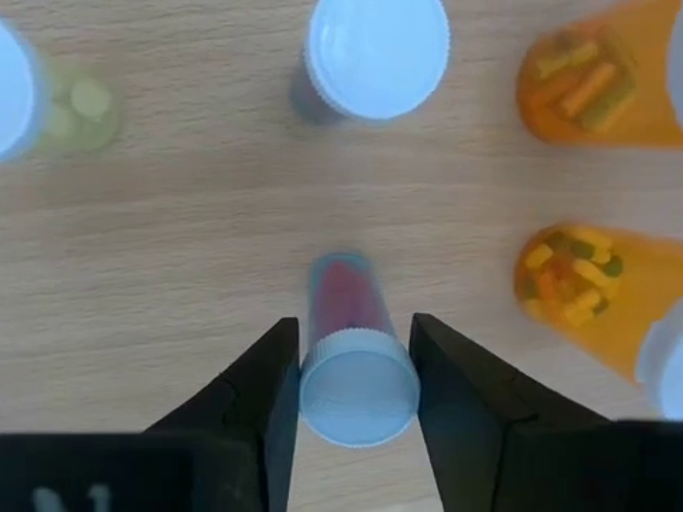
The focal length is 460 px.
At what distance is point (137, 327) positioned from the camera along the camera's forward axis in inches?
5.64

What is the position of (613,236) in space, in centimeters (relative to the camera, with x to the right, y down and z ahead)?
(8.3, -0.6, 14.7)

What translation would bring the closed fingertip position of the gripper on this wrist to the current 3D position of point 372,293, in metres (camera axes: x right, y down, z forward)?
(0.007, -0.008, 0.020)

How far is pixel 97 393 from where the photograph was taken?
5.70 inches

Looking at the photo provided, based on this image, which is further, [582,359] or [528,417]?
[582,359]

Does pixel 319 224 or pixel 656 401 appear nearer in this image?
pixel 656 401

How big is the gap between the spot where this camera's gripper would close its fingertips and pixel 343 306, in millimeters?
8

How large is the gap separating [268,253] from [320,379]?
62 mm

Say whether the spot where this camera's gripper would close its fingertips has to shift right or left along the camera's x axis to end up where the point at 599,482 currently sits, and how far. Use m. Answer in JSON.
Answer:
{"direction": "right", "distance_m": 0.024}

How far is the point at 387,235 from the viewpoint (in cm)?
15.5

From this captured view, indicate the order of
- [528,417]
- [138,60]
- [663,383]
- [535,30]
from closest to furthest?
[528,417] → [663,383] → [138,60] → [535,30]

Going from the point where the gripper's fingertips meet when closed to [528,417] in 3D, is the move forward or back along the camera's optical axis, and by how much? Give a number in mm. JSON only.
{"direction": "back", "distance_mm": 46}

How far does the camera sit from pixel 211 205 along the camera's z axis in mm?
140

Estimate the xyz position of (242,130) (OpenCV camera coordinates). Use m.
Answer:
(-0.030, -0.038, 0.138)

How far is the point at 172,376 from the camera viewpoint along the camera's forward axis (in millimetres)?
149

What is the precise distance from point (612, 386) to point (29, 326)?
0.695 feet

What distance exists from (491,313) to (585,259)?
37 mm

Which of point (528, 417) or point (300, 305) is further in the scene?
point (300, 305)

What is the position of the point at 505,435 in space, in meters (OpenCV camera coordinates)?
(0.022, 0.024, 0.064)

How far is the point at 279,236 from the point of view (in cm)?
14.7

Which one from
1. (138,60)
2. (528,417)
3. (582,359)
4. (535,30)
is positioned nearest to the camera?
(528,417)

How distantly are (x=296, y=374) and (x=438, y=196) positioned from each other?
0.09 meters

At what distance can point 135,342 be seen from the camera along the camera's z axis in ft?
0.47

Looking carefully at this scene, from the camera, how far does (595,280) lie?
134 mm

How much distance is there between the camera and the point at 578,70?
0.411 feet

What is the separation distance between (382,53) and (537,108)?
0.08m

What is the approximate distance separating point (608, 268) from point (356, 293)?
71 mm
